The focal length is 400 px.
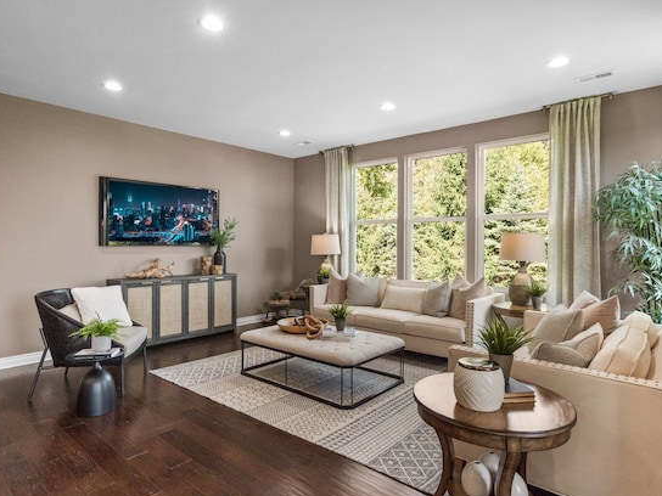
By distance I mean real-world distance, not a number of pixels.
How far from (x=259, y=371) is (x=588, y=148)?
12.9ft

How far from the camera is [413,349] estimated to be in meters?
4.24

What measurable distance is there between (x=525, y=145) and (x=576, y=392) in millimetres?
3569

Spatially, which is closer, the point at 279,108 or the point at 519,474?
the point at 519,474

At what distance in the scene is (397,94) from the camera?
4.02m

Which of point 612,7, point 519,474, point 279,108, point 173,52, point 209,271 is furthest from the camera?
point 209,271

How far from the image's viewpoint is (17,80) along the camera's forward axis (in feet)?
12.3

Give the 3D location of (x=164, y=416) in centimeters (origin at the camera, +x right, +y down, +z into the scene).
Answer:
(-119, 121, 291)

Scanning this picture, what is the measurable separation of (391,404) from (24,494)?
2.27m

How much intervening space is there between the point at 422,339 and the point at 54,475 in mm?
3158

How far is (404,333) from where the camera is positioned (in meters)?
4.28

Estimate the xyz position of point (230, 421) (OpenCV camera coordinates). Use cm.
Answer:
(-70, 122, 283)

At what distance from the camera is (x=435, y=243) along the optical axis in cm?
539

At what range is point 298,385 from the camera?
3502 mm

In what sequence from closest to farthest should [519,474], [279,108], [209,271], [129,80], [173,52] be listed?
1. [519,474]
2. [173,52]
3. [129,80]
4. [279,108]
5. [209,271]

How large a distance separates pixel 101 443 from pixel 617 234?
4357 millimetres

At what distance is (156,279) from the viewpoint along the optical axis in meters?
4.94

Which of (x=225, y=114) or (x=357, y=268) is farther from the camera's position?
(x=357, y=268)

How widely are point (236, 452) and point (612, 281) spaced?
382 centimetres

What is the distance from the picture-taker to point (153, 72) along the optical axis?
3.53 meters

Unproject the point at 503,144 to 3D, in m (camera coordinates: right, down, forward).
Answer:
(2.06, -1.25, 4.78)

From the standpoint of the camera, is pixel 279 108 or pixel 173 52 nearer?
pixel 173 52

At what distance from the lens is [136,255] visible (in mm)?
5137
